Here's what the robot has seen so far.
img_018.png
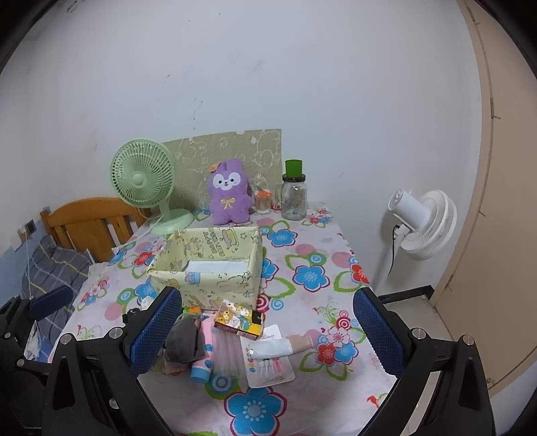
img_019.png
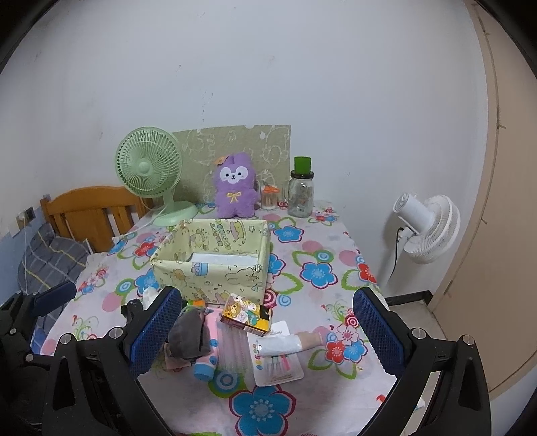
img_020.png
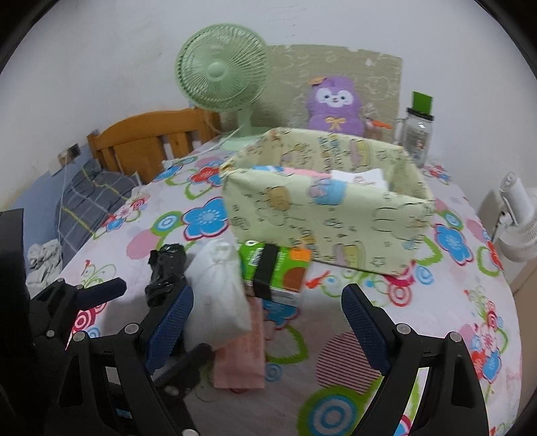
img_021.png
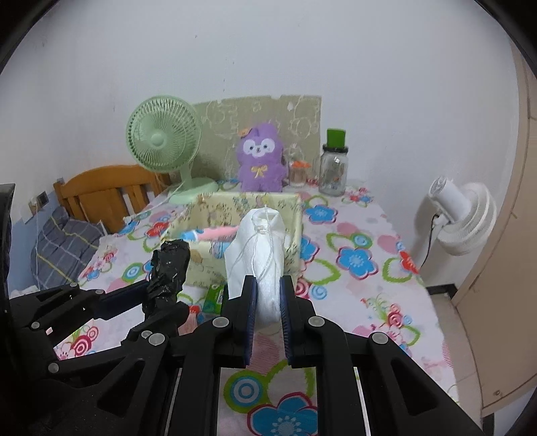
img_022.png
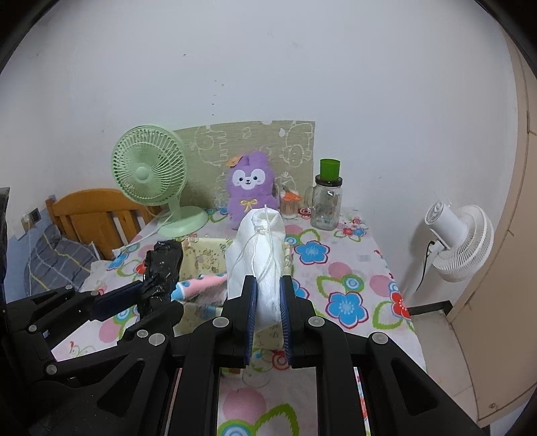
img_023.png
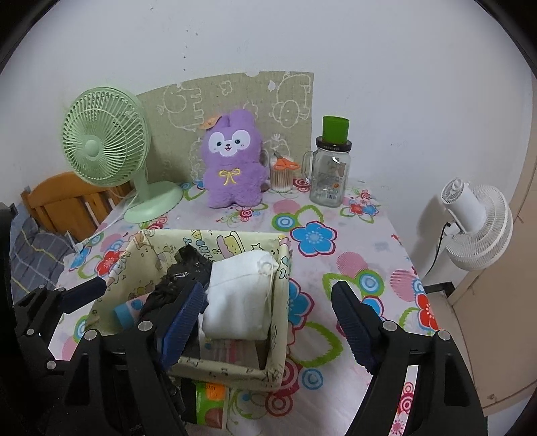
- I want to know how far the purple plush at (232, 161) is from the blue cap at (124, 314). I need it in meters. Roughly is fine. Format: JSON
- {"answer_m": 0.33}
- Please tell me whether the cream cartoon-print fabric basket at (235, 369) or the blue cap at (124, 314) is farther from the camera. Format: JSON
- {"answer": "blue cap"}
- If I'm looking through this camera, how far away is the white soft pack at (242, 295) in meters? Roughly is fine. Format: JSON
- {"answer_m": 0.18}
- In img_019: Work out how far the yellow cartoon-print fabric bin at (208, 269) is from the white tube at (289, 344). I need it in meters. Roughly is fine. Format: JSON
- {"answer_m": 0.17}
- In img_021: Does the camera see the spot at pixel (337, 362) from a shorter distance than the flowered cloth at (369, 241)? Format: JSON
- {"answer": true}
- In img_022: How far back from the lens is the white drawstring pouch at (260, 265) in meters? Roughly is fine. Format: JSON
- {"answer_m": 0.13}
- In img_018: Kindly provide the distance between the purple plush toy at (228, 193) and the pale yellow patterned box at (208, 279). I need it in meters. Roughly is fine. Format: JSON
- {"answer_m": 0.38}
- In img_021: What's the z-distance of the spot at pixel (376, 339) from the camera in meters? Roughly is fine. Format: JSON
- {"answer_m": 0.06}
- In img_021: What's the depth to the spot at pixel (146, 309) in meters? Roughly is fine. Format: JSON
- {"answer_m": 0.13}
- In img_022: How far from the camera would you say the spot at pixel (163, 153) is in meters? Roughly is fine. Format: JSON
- {"answer_m": 0.40}
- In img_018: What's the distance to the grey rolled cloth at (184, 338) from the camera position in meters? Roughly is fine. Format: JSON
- {"answer_m": 0.25}
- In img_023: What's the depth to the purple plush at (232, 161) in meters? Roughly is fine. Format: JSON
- {"answer_m": 0.40}
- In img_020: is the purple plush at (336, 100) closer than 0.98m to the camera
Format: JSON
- {"answer": true}
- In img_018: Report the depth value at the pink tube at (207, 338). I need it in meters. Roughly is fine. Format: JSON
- {"answer_m": 0.29}
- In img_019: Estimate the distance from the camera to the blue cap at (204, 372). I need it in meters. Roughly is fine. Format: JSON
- {"answer_m": 0.22}
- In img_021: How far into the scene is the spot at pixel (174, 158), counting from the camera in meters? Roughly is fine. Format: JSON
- {"answer_m": 0.47}
